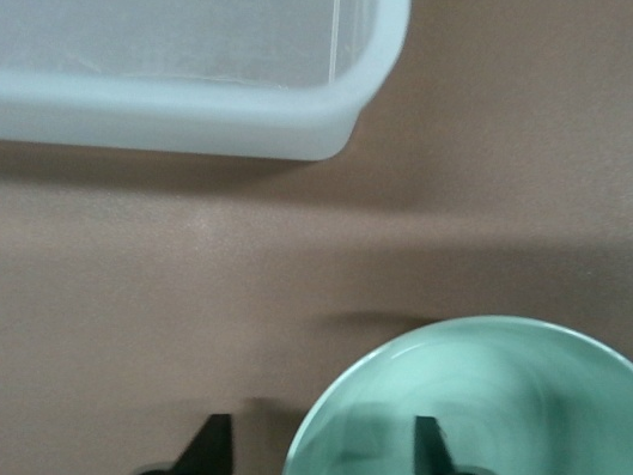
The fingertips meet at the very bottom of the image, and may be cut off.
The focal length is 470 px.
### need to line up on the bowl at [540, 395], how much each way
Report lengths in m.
right by 0.080 and up by 0.020

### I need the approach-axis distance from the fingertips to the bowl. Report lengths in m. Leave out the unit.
0.006

